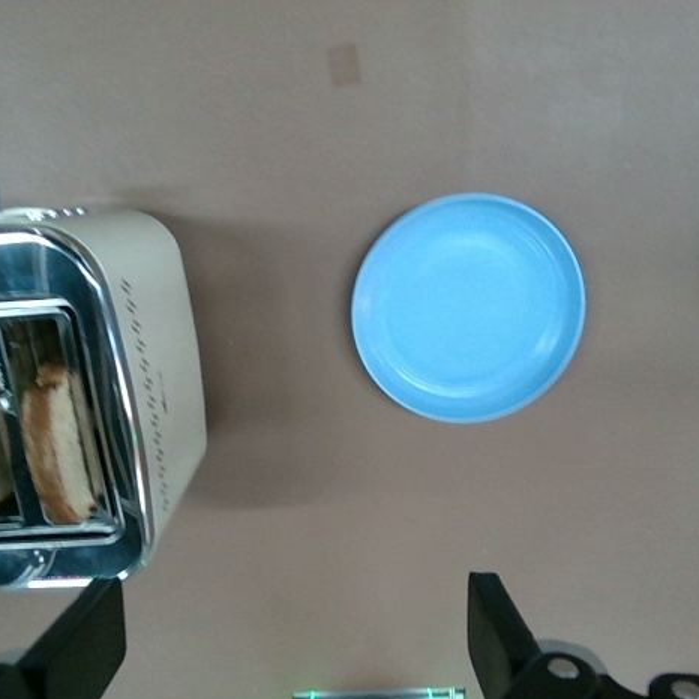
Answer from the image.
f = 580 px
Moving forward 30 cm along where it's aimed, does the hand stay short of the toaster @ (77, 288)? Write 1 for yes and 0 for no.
0

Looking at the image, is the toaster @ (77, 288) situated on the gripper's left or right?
Left

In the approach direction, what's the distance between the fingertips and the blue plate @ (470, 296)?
Approximately 35.6 cm

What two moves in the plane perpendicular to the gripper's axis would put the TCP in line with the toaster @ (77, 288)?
Left 14.1 cm and up 9.2 cm

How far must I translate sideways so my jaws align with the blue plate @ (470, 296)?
Right 12.7 cm

